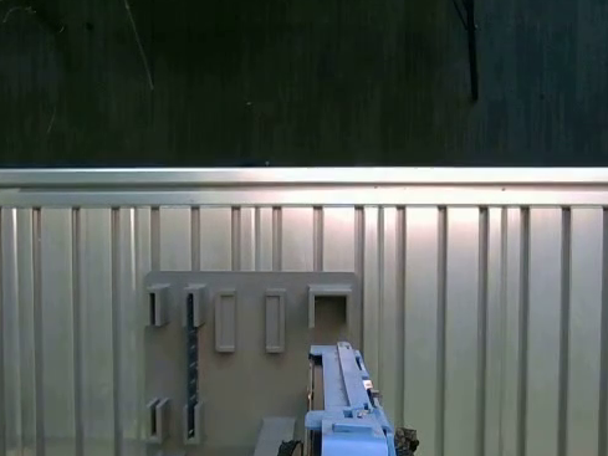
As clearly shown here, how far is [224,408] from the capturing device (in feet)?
1.525

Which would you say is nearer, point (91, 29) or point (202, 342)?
point (202, 342)

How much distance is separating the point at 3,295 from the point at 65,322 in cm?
6.8

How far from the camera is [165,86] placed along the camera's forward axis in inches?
52.44

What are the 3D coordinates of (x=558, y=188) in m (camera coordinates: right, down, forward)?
(0.245, -0.038, 0.468)

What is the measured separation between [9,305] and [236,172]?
261mm

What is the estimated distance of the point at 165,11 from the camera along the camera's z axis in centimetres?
134.1

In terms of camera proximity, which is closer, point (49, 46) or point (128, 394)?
point (128, 394)

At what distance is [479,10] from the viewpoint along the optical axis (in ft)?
4.264

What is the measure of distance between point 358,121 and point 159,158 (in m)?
0.535

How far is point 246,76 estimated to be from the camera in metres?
1.322

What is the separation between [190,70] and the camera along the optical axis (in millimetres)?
1331

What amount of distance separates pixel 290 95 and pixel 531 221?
0.949 meters

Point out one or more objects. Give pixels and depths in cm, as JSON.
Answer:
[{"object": "disk", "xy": [346, 431], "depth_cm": 13.4}, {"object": "grey holder block", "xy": [246, 375], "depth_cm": 46.4}]

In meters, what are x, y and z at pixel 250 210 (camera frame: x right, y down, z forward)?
(-0.051, -0.016, 0.477)

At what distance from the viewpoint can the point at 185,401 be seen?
17.75 inches

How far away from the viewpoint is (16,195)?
1.596 feet
